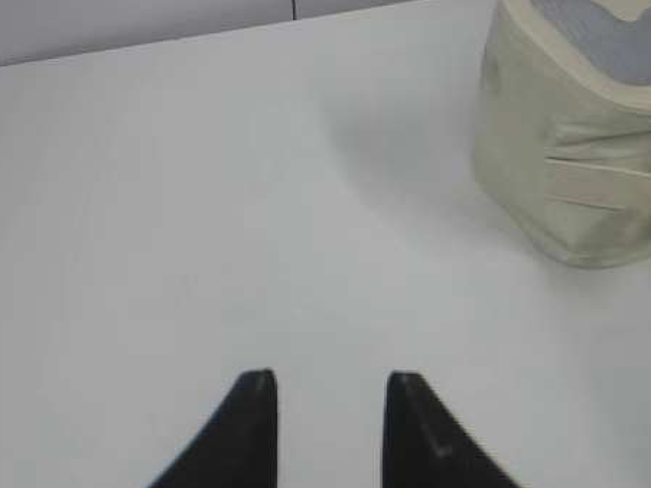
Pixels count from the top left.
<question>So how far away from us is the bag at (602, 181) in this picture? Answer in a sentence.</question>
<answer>Seen from the camera, the bag at (602, 181) lies at a depth of 41.0 cm.</answer>
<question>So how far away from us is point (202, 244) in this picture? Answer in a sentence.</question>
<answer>Seen from the camera, point (202, 244) lies at a depth of 49.6 cm.</answer>
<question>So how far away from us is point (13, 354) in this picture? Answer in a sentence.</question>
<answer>Seen from the camera, point (13, 354) lies at a depth of 44.1 cm.</answer>
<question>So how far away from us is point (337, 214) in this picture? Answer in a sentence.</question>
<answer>Seen from the camera, point (337, 214) lies at a depth of 51.0 cm.</answer>
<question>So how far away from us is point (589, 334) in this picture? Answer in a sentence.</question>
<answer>Seen from the camera, point (589, 334) lies at a depth of 43.0 cm.</answer>
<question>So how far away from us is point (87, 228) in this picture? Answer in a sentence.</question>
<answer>Seen from the camera, point (87, 228) lies at a depth of 51.4 cm.</answer>
